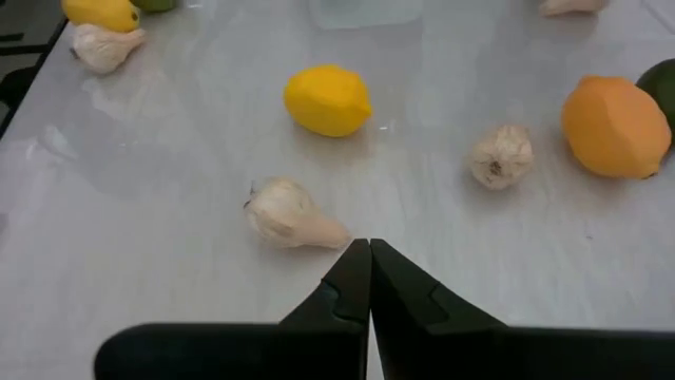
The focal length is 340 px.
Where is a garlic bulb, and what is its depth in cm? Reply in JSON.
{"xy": [103, 46], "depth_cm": 30.3}
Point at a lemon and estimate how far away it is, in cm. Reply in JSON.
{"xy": [327, 103], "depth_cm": 23.9}
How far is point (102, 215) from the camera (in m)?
0.244
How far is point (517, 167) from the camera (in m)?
0.212
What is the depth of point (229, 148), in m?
0.270
